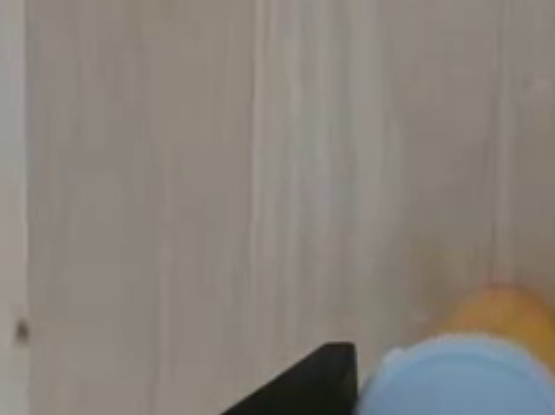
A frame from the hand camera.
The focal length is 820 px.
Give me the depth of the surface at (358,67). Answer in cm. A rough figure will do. 15
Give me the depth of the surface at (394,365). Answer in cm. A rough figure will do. 9
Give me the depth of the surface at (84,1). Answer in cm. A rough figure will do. 17
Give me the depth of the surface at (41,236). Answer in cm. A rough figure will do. 18
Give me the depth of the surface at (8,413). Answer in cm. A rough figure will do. 18
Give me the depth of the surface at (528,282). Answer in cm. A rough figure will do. 14
